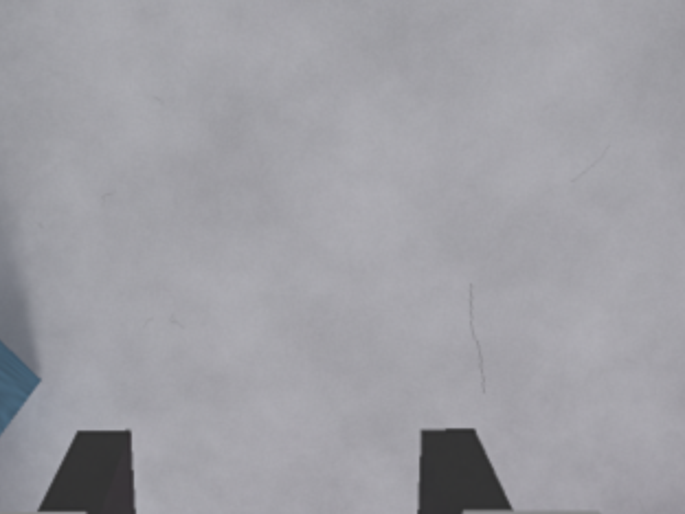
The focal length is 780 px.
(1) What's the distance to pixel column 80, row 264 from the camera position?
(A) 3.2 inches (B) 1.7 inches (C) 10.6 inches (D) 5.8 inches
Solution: C
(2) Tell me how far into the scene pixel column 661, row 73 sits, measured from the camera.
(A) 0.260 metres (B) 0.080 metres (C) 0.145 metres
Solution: A
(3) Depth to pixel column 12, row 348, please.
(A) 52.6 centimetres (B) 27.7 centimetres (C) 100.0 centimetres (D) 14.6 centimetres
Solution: B
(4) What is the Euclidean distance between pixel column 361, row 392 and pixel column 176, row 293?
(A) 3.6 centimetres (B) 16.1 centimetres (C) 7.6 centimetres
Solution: C
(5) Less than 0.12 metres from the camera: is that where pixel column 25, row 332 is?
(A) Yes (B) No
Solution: B
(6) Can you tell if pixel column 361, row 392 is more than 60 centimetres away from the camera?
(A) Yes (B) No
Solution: B
